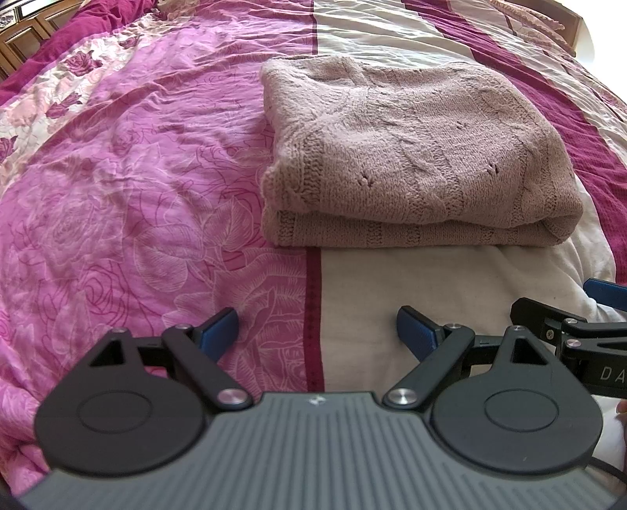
* **depth of the bedspread at (118,177):** 20.8 cm
* **the knit sweater at (412,157) or point (219,372) nearer camera:** point (219,372)
* **3D dist the bedspread at (118,177) to point (275,201):** 17.8 cm
* **point (275,201) depth:** 13.3 cm
* **point (389,152) z distance from camera:** 15.1 cm
* **depth reading for point (472,117):** 17.3 cm
* **camera depth of point (407,436):** 4.6 cm
